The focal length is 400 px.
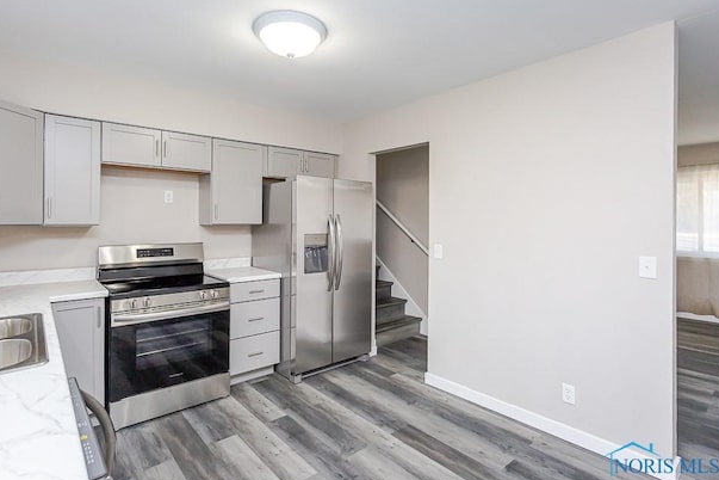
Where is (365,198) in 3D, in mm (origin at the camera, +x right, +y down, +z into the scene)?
(55, -393, 3822)

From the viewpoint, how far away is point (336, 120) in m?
4.19

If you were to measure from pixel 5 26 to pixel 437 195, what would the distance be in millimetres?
2979

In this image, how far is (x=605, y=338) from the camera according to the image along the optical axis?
7.88 ft

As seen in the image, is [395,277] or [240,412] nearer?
[240,412]

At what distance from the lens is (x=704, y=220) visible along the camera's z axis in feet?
17.8

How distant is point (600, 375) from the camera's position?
241 centimetres

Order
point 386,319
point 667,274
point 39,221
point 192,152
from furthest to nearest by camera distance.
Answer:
point 386,319
point 192,152
point 39,221
point 667,274

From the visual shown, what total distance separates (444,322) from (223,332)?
69.9 inches

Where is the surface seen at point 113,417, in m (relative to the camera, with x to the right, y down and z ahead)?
(-1.60, 1.15, 2.56)

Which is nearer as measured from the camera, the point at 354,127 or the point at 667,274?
the point at 667,274

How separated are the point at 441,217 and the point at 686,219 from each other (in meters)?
4.45

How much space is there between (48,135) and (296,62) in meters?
1.74

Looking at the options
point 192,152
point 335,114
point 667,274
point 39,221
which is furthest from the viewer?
point 335,114

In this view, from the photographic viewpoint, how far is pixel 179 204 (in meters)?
3.53

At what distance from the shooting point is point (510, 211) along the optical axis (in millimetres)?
2844

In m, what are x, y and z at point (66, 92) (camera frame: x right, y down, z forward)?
(-2.03, -1.02, 2.73)

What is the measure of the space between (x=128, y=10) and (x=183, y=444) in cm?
247

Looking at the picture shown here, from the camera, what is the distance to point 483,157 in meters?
3.01

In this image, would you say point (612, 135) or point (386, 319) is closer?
point (612, 135)

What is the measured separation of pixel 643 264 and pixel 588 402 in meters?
0.91

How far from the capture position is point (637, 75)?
2.26 m

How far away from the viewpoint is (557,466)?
2252 mm
